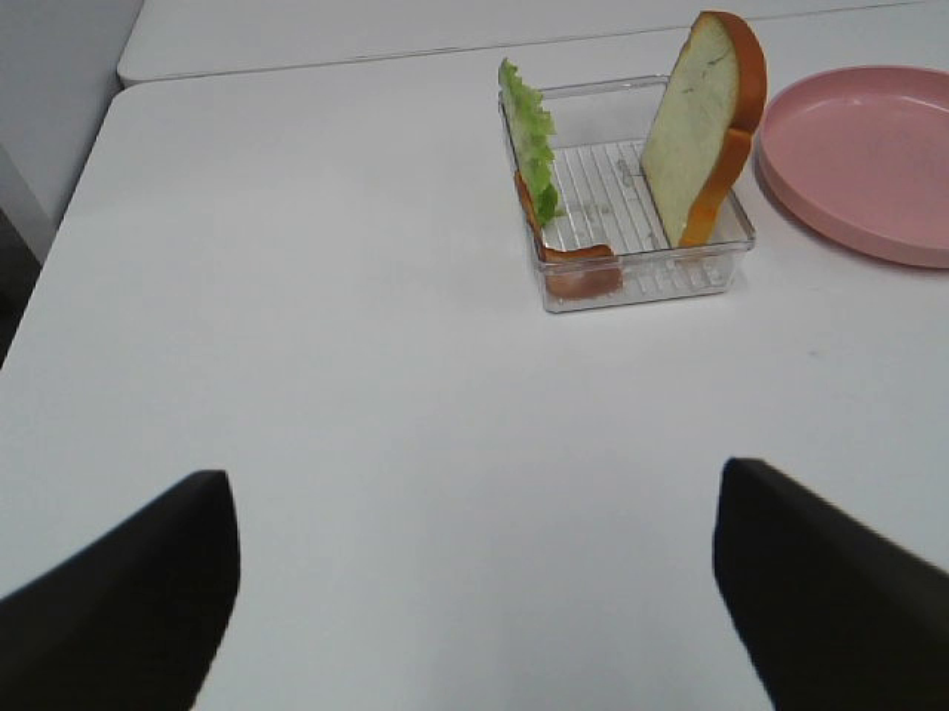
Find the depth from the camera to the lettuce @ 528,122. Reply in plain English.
479 mm.
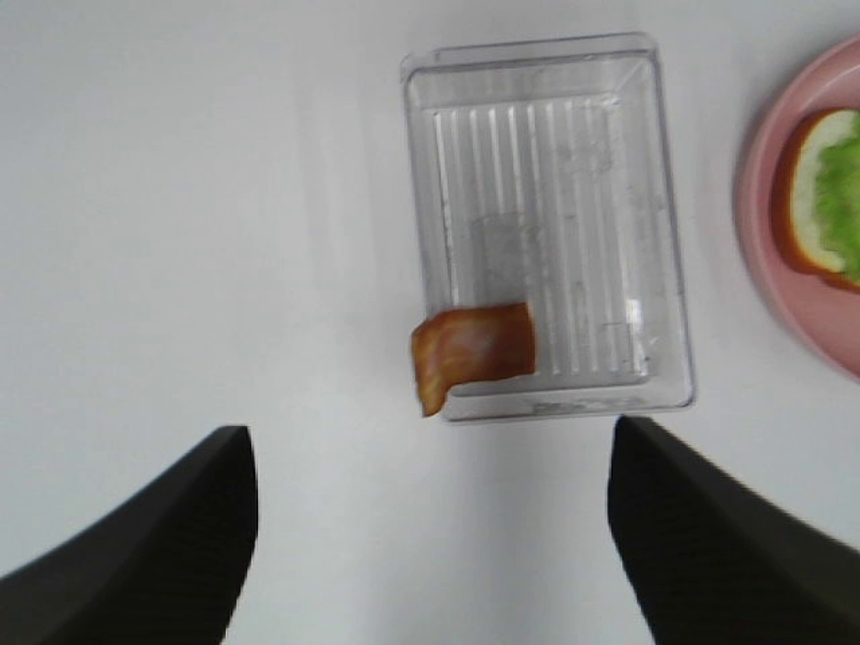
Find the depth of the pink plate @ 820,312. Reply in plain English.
379 mm.
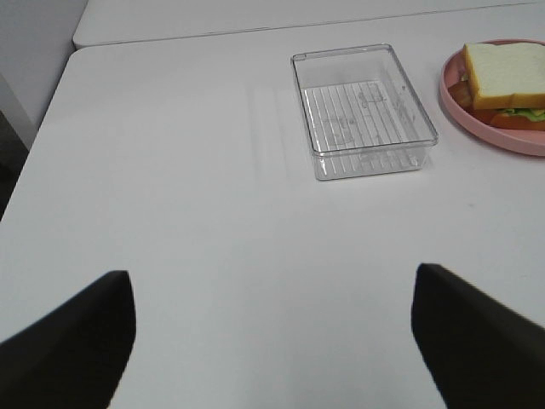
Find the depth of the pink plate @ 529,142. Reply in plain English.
461 mm.
